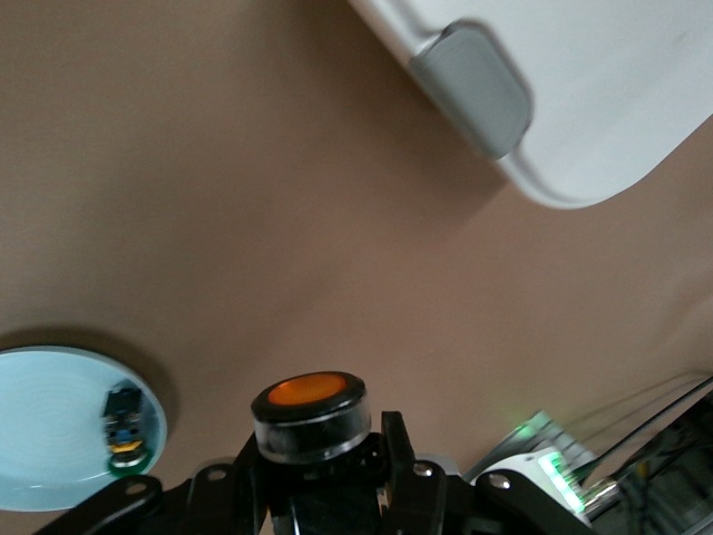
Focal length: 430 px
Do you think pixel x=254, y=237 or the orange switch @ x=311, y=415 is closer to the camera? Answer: the orange switch @ x=311, y=415
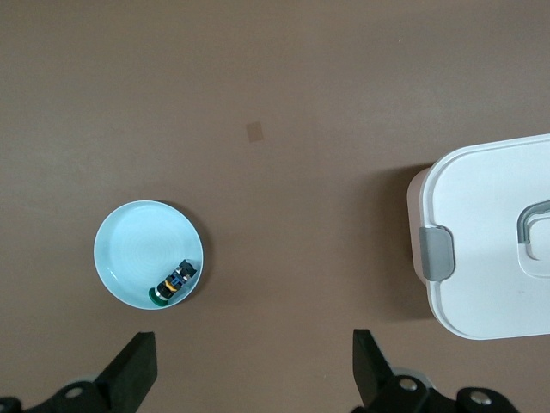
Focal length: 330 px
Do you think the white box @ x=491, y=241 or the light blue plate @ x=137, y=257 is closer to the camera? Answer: the white box
